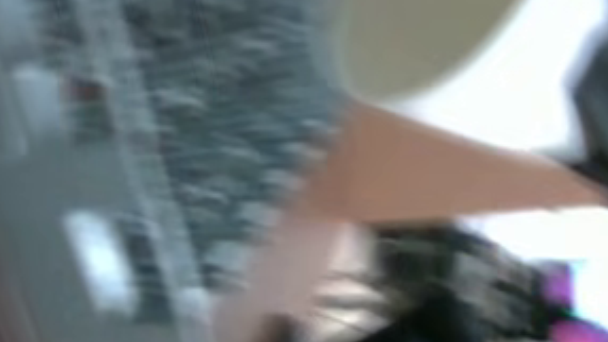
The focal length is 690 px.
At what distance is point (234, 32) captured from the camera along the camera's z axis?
559 millimetres

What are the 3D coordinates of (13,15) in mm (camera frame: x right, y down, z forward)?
(-121, -65, 276)

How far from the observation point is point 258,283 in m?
0.631

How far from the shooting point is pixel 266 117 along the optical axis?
1.850ft

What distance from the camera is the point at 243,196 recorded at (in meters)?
0.489

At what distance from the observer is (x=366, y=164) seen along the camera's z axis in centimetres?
99.9

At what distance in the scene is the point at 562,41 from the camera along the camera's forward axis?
8.33 inches

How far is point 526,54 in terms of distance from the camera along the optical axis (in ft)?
0.682

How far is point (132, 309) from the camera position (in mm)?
332

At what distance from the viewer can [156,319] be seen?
32.8 centimetres

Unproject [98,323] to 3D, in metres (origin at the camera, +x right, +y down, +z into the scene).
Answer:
(-0.103, 0.077, 0.333)

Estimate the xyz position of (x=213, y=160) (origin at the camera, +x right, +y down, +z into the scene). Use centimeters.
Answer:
(-6.6, -0.7, 49.5)
